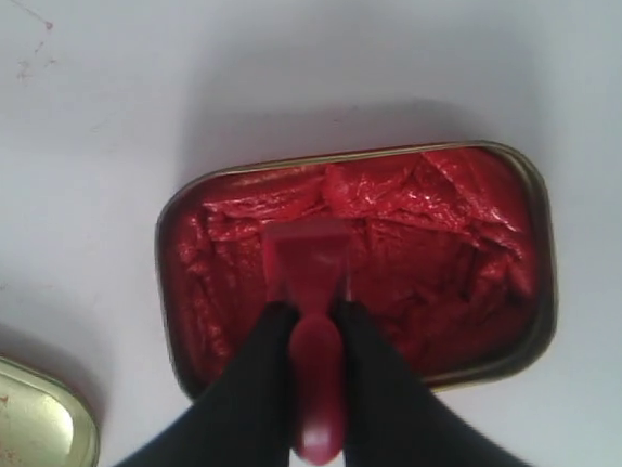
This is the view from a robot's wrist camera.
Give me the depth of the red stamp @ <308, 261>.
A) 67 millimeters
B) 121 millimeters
B
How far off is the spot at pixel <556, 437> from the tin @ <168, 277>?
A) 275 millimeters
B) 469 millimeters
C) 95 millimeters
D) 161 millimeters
D
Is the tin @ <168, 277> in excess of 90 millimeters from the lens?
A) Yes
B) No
A
